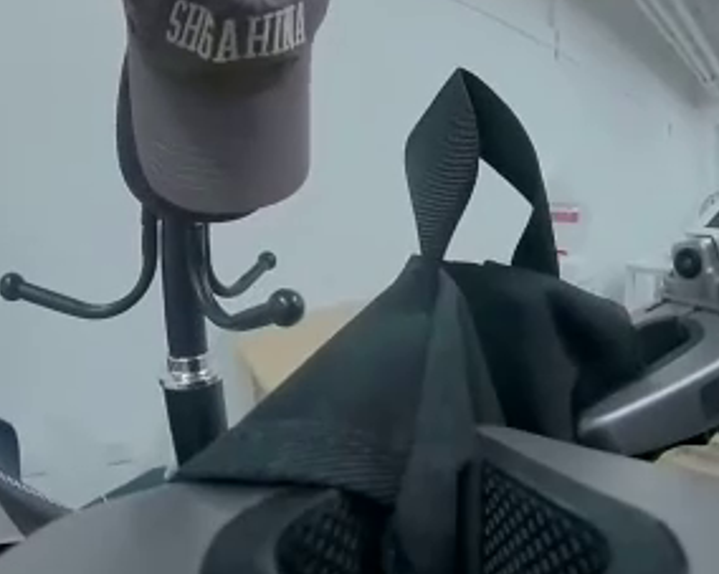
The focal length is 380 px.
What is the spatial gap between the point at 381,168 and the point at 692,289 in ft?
4.46

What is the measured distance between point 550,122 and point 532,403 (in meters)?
2.30

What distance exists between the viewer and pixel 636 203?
2.63 m

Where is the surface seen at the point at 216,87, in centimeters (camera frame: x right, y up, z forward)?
(-8.3, 10.9, 19.3)

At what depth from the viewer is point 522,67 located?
5.706 ft

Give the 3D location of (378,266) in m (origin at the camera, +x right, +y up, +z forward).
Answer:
(0.074, 0.079, 1.512)

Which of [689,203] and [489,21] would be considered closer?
[489,21]

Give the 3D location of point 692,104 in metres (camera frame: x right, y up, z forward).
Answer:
(4.111, 2.175, 3.307)

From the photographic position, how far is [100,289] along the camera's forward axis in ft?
3.46

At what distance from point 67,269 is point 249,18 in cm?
115.9

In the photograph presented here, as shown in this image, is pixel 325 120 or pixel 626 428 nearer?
pixel 626 428

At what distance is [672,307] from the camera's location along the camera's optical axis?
186 millimetres

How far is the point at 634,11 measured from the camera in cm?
226.0

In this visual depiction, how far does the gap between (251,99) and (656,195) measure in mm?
3937

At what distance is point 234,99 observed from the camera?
0.20 metres

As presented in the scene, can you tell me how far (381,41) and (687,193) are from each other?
4.26 meters

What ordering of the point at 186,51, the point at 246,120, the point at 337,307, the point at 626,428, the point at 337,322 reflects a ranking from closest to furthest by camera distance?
the point at 626,428, the point at 186,51, the point at 246,120, the point at 337,322, the point at 337,307

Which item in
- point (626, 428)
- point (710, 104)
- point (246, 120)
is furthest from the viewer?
point (710, 104)

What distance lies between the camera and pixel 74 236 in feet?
3.26

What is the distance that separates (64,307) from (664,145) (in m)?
4.37

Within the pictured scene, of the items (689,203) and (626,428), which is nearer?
(626,428)

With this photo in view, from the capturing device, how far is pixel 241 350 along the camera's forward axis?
3.458ft

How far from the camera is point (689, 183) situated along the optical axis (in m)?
3.42
